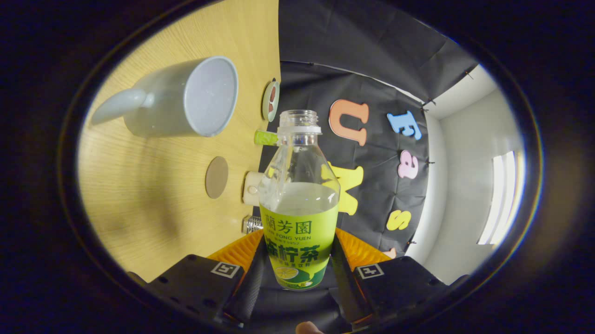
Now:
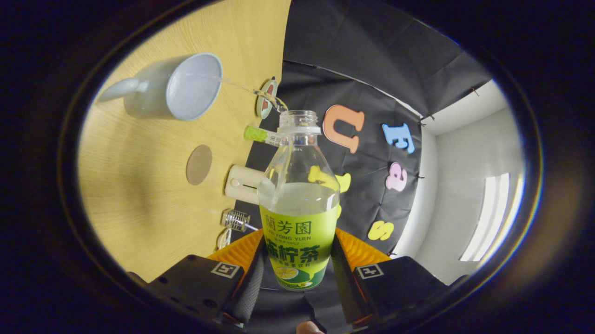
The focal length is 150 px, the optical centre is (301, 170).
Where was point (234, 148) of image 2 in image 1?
[247, 155]
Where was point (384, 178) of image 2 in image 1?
[396, 167]
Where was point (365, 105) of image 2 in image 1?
[367, 96]
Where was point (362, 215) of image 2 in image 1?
[379, 207]
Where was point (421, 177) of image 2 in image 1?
[431, 162]
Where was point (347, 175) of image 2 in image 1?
[360, 168]
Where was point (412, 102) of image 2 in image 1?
[412, 89]
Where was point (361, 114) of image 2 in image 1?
[365, 106]
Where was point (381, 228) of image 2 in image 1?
[398, 218]
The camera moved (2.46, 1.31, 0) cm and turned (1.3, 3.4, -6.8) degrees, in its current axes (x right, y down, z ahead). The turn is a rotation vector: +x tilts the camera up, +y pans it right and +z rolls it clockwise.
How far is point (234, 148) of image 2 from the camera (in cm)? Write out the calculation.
Same point in image 1: (247, 155)
Lens distortion: small
With the camera's turn undone = (247, 155) rotated by (-1.3, -3.4, 6.8) degrees = (239, 151)
Parallax in x = 239 - 234 = 5 px, too small to triangulate
Estimated depth ~ 46.6 cm
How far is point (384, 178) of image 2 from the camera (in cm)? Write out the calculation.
Same point in image 1: (396, 167)
Lens distortion: too large to triangulate
Estimated depth ~ 96.3 cm
